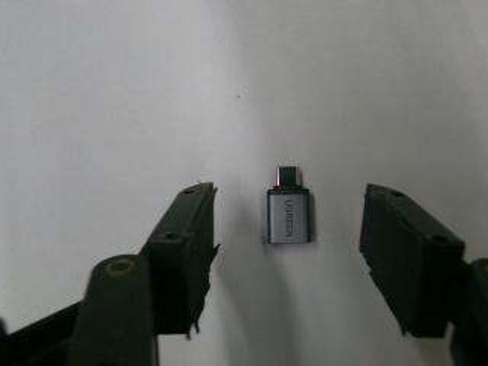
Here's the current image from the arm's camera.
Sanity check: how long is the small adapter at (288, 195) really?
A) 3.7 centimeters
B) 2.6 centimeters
B

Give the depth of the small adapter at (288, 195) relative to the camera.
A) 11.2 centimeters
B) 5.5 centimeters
A

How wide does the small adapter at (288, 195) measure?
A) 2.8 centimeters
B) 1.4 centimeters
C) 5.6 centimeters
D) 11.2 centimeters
B

